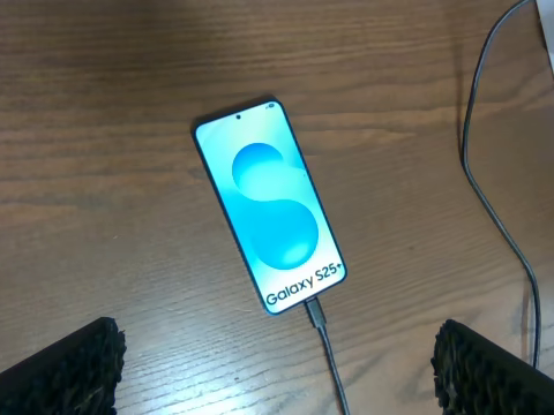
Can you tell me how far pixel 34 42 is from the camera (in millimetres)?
254

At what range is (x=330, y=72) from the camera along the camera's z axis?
0.32 m

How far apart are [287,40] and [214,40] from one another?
0.203 feet

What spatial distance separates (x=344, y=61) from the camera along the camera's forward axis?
327 millimetres

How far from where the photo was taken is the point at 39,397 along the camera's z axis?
6.5 cm

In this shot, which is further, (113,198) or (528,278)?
(528,278)

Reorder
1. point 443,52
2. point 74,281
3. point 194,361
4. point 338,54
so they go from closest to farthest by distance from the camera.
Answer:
point 74,281 → point 194,361 → point 338,54 → point 443,52

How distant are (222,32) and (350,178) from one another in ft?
0.52

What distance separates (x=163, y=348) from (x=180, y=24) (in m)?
0.24

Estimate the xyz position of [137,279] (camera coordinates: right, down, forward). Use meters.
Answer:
(-0.099, 0.051, 0.267)

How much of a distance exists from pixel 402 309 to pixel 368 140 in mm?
154

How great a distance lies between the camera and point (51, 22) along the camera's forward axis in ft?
0.84

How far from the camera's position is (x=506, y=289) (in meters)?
0.37

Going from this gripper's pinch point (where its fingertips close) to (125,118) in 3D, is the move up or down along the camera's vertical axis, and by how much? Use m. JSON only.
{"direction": "up", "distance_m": 0.098}

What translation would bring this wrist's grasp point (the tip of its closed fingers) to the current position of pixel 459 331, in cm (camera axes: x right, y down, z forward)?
(4.1, -0.5, -1.1)

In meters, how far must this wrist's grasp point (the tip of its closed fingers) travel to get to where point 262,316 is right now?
0.20

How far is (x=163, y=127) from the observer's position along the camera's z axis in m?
0.28

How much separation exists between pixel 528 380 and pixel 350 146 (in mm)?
274

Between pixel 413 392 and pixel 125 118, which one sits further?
pixel 413 392

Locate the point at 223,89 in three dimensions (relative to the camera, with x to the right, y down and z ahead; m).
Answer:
(-0.042, -0.092, 0.292)

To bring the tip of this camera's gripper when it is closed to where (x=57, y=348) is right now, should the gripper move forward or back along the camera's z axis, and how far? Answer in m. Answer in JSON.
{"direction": "back", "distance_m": 0.022}

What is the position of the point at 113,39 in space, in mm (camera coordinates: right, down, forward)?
(-117, -121, 269)

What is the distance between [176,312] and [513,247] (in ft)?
1.08

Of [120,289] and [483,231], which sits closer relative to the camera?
[120,289]

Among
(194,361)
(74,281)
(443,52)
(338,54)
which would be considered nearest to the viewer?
(74,281)

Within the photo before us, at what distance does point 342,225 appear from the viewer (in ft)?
1.04

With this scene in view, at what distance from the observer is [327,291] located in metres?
0.31
